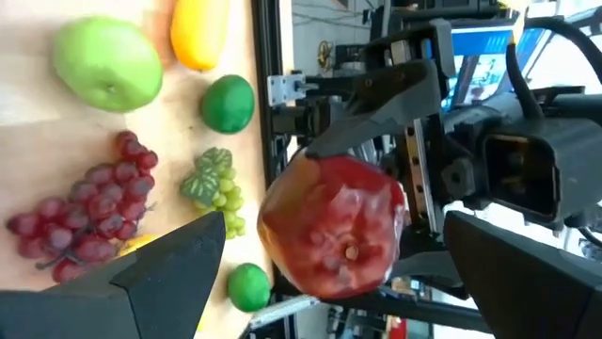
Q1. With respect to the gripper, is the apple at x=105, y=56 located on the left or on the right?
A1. Left, that's it.

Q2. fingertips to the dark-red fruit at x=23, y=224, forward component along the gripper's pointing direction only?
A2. Estimated 9.0 centimetres.

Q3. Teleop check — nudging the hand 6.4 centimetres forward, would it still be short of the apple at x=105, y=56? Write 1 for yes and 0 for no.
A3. 1

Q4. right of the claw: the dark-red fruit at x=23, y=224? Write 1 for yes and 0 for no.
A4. 0

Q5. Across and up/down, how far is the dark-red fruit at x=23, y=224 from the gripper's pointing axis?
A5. You'd move 20.7 centimetres to the left and 5.2 centimetres down.

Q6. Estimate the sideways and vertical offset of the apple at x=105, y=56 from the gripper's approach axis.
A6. In the tool frame, pointing the fingers straight at the apple at x=105, y=56 calls for a shift of 15.2 centimetres to the left and 5.9 centimetres up.

